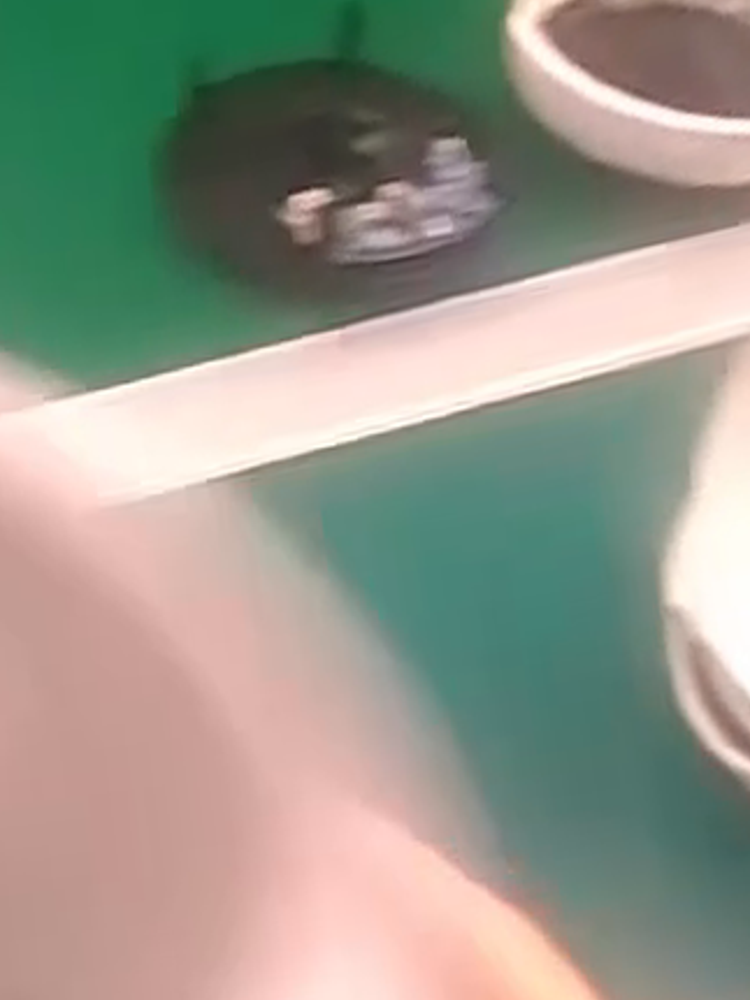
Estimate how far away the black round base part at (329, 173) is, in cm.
51.6
